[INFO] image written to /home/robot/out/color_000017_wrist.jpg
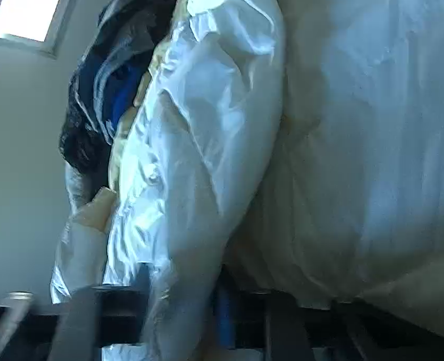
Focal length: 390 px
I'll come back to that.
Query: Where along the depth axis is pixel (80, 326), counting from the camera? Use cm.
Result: 7.1
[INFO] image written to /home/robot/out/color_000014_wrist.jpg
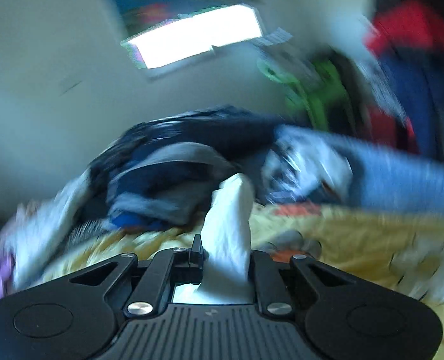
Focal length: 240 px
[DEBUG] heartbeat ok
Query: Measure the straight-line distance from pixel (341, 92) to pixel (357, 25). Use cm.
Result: 67.7
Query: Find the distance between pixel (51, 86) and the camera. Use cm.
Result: 138.5
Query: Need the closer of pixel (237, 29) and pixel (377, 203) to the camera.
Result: pixel (377, 203)
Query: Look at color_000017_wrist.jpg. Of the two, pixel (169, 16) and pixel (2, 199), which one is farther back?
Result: pixel (2, 199)
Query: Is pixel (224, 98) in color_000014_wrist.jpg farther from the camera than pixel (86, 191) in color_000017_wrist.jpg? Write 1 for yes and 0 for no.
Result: 1
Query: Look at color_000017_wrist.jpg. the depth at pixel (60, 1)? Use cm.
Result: 185.6
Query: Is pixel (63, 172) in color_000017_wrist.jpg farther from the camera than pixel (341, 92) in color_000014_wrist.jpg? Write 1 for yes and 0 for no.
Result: 1
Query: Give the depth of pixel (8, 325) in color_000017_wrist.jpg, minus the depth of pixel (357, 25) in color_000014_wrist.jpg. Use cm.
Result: -135.3
